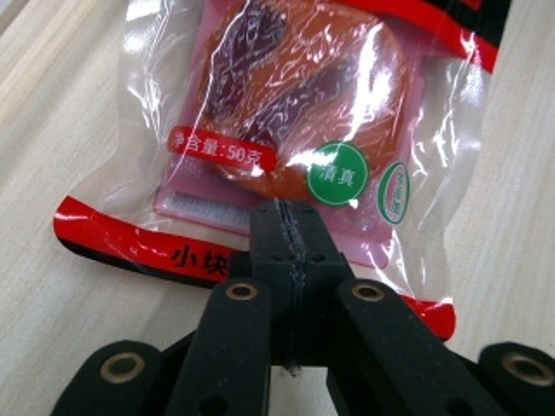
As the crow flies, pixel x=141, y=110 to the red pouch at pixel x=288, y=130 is 5.8 centimeters.
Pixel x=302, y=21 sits 8.5 centimeters from the camera.
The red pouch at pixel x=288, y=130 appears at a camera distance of 8.9 centimeters.
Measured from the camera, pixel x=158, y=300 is 10.7 centimeters away.
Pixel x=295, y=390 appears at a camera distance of 9.9 centimeters.
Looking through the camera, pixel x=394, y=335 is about 6.0 centimeters away.
